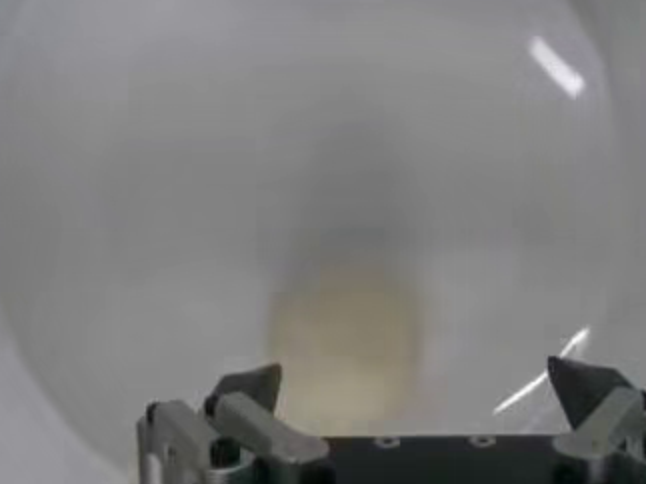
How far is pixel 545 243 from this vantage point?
13.84 inches

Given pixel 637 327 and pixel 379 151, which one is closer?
pixel 379 151

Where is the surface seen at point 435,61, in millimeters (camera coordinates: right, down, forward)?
(58, -94, 334)

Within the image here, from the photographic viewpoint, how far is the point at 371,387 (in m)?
0.342

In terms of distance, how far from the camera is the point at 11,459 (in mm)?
312

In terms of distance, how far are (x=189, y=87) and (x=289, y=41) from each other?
0.172 feet

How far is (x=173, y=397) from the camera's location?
318 mm

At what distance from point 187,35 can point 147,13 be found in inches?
0.75

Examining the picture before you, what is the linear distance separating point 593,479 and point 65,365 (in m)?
0.230

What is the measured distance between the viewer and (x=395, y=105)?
1.092 feet

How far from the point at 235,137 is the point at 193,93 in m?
0.027

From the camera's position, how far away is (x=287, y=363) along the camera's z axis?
332mm

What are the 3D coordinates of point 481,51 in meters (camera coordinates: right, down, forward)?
(0.083, -0.100, 0.336)

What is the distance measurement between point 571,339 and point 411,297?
94mm

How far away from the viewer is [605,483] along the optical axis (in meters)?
0.147

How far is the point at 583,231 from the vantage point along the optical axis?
1.151ft

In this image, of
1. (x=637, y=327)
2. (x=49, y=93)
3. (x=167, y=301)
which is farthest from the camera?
(x=637, y=327)

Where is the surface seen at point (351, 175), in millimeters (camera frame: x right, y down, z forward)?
(15, -34, 332)

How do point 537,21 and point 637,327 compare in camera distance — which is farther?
point 637,327

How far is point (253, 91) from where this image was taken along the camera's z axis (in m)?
0.317

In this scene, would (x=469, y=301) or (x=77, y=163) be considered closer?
(x=77, y=163)

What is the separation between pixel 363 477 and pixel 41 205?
0.203m

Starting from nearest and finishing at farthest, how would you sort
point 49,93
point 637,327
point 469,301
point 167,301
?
point 49,93, point 167,301, point 469,301, point 637,327
